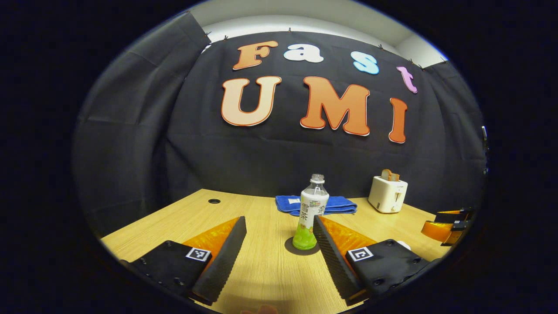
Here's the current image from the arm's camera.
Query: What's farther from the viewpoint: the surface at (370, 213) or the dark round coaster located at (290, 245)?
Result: surface at (370, 213)
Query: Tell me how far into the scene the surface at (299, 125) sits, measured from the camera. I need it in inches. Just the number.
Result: 25.1
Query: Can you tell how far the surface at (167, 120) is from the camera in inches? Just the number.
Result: 22.0
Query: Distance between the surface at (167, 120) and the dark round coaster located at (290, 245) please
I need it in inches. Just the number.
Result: 33.8
